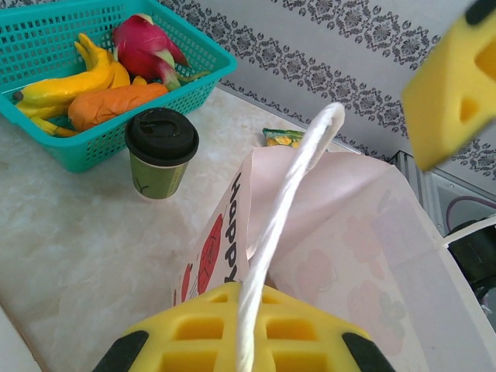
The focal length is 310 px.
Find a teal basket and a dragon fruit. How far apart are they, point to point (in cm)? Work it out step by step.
Teal basket: pixel (77, 147), depth ≈ 36.0 cm
Dragon fruit: pixel (143, 46), depth ≈ 50.6 cm
Offset in the image plane ≈ 19.2 cm
Depth offset = 50.6 - 36.0 = 14.6 cm
Straight-line distance = √(offset in the image plane² + depth offset²) = √(19.2² + 14.6²) = 24.1 cm
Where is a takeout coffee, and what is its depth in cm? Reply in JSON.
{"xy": [159, 167], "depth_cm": 35.8}
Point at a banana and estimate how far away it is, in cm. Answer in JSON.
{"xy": [70, 81], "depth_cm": 42.2}
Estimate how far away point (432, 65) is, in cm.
9.1
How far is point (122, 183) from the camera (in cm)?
44.3
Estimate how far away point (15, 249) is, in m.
0.350
